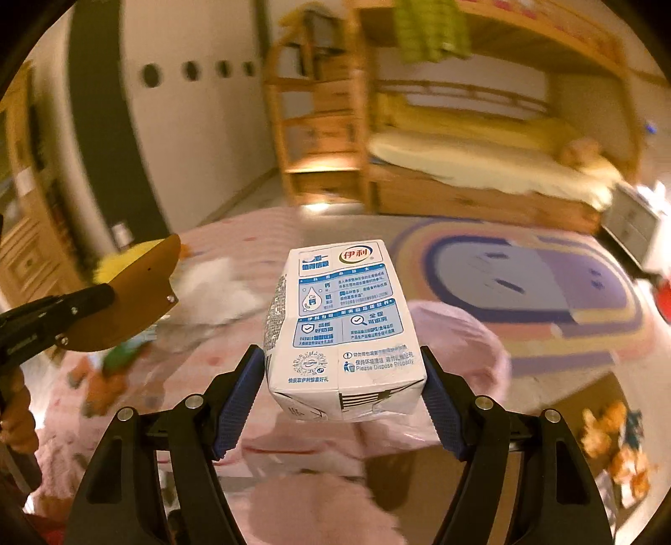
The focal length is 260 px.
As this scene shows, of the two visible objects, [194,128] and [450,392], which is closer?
[450,392]

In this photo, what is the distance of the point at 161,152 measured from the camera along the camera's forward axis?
1.04 meters

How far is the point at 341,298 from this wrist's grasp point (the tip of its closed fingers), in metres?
0.03

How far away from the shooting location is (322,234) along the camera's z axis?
4.107 ft

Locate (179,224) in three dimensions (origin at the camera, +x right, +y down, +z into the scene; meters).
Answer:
(-0.946, -0.360, 1.301)

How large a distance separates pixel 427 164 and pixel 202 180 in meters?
1.36

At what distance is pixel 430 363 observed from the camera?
0.327 feet

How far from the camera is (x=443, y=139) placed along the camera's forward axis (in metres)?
1.31

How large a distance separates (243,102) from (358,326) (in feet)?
7.47

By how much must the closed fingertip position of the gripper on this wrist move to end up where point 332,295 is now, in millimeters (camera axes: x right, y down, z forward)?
(-5, -31, 6)

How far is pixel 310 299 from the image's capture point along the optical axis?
136 millimetres

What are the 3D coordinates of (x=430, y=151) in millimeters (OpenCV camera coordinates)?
(436, -642, 1067)

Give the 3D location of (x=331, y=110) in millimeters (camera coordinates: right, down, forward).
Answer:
(-52, -1301, 1601)

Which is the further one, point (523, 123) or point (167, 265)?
point (523, 123)

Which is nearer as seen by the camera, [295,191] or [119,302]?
[119,302]

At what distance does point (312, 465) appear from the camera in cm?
17.1

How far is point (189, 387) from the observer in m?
0.21

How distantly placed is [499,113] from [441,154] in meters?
1.67

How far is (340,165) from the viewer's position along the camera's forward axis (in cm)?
127.5

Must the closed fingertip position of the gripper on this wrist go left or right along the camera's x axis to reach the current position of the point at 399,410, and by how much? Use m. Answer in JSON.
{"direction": "right", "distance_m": 0.027}

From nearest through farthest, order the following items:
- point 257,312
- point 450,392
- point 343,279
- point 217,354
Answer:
point 450,392 → point 343,279 → point 217,354 → point 257,312

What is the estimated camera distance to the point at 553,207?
1.01m

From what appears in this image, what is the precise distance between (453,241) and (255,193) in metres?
1.57

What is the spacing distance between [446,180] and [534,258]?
565 millimetres

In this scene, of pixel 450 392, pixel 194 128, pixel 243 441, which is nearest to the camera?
pixel 450 392

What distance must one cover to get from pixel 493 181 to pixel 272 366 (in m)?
1.35

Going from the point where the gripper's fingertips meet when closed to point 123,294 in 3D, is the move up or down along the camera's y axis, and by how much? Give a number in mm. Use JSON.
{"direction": "up", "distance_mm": 30}
